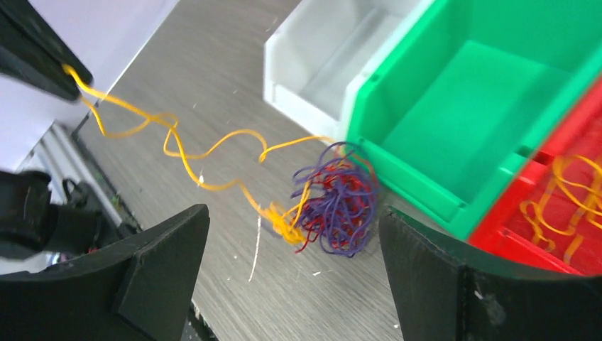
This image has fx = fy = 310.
Query: In the frame, is the white bin at pixel (337, 35) left or right of the gripper jaws?
Result: Right
Query: The white bin at pixel (337, 35) is the destination. Which way should the green bin at pixel (488, 71) be pushed: left or right?
Result: Left
Query: If the gripper moves 110 mm forward, will its fingertips overshoot the white bin at pixel (337, 35)?
Result: Nope
